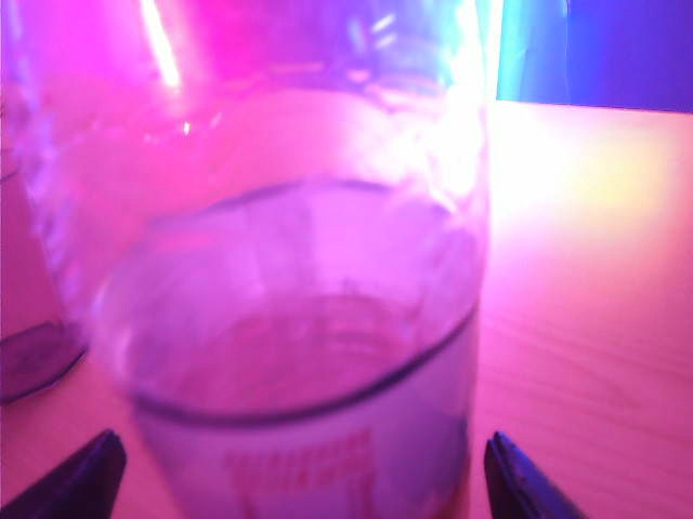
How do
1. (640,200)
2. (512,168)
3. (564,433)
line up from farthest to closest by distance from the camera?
(512,168) > (640,200) > (564,433)

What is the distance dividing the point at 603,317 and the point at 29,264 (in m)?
0.37

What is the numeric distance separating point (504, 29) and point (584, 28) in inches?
9.23

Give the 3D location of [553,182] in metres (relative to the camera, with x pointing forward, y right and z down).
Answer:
(0.388, 0.158, -0.060)

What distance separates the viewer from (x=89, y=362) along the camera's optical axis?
10.30 inches

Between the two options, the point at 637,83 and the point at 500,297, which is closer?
the point at 500,297

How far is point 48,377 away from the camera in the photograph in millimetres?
249

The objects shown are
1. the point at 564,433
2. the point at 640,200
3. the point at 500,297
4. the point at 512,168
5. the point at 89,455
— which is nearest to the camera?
the point at 89,455

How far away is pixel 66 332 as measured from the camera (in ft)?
0.92

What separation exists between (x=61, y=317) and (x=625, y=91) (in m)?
1.63

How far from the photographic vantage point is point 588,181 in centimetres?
38.4

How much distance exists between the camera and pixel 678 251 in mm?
297

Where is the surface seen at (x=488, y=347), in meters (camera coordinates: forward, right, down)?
(0.245, 0.068, 0.045)

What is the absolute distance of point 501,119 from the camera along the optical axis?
0.52 m

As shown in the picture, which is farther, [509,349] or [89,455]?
[509,349]

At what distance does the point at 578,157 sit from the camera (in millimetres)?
420

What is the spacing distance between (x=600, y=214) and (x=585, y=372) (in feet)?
0.51

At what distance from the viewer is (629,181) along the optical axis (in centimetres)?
37.8

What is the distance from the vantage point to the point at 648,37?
4.520 feet

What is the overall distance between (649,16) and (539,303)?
1.47 metres

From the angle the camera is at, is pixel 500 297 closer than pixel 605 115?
Yes

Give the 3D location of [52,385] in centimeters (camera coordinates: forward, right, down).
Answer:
(25.0, -15.2, 6.5)

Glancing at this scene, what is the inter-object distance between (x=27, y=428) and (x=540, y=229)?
31.1 cm
